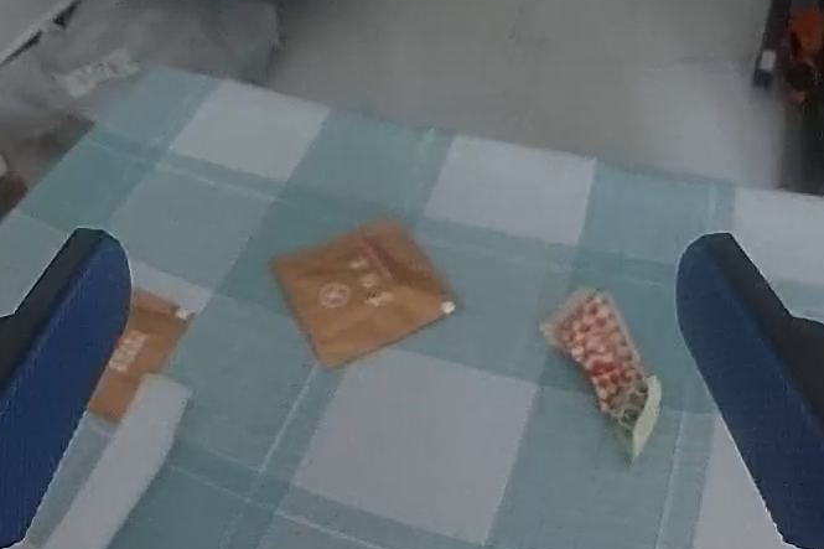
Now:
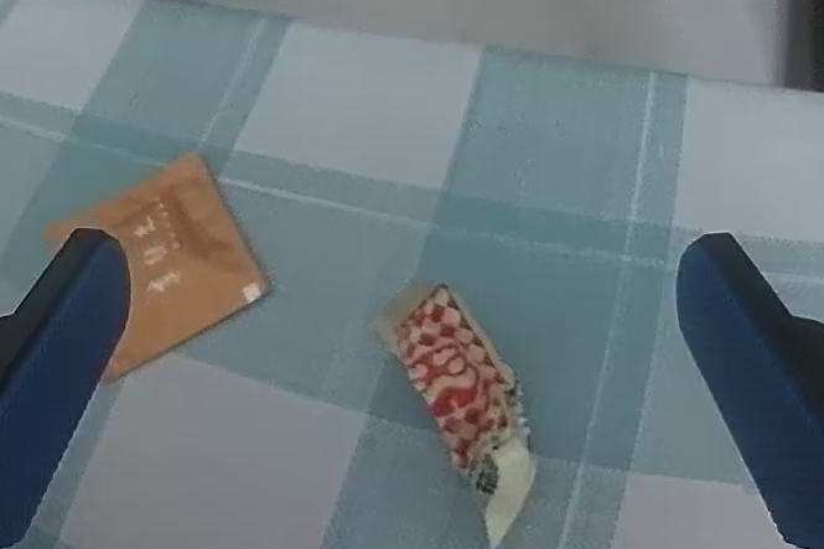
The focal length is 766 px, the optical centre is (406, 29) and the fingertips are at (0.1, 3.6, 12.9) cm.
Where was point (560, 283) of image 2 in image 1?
[661, 303]
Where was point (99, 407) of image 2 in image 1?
[320, 389]
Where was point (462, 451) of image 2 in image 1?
[609, 400]
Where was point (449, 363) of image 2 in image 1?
[597, 346]
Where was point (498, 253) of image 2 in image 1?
[620, 284]
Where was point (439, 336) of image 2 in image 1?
[593, 325]
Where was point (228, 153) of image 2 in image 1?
[417, 217]
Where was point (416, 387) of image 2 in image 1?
[576, 360]
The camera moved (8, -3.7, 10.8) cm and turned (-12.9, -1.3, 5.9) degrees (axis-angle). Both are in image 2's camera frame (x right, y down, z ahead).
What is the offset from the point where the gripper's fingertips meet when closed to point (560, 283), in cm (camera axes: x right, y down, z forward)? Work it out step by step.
Same point in image 1: (661, 303)
Lens distortion: too large to triangulate
Depth by eye ~ 20.7 cm
Right of the camera ~ 4.4 cm
Down from the camera ~ 7.2 cm
Offset = (right, down, depth) - fingertips = (4.4, 7.2, 20.7) - (0.1, 3.6, 12.9) = (4.3, 3.6, 7.8) cm
Between the fingers? no
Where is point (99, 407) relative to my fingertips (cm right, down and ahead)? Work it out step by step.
Same point in image 1: (320, 389)
Lens distortion: too large to triangulate
Depth by eye ~ 19.9 cm
Right of the camera ~ -9.3 cm
Down from the camera ~ 11.5 cm
Offset = (right, down, depth) - fingertips = (-9.3, 11.5, 19.9) - (0.1, 3.6, 12.9) = (-9.4, 7.9, 7.0) cm
Between the fingers? no
